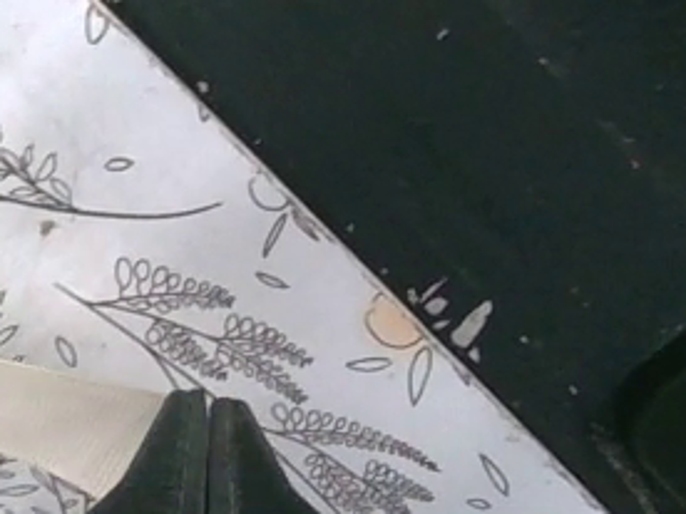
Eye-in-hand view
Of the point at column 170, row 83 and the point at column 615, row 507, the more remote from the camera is the point at column 615, row 507.
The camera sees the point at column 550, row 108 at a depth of 0.160 meters.
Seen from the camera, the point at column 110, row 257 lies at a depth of 0.167 meters.
